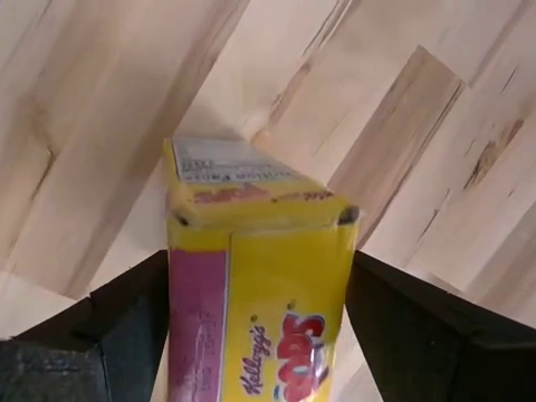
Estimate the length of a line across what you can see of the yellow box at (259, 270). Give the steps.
Real size ≈ 4.2 cm
Edges: (170, 270), (348, 270)
Size in the image = 348 − 170 = 178 px
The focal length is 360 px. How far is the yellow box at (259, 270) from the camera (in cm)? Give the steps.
Depth = focal length × real size ÷ size in the image = 360 × 4.2 ÷ 178 = 8.5 cm
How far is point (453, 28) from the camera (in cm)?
19.5
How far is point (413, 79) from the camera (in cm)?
20.0
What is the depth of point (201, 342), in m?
0.08
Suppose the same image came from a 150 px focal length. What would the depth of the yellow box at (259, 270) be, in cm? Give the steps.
Depth = focal length × real size ÷ size in the image = 150 × 4.2 ÷ 178 = 3.5 cm
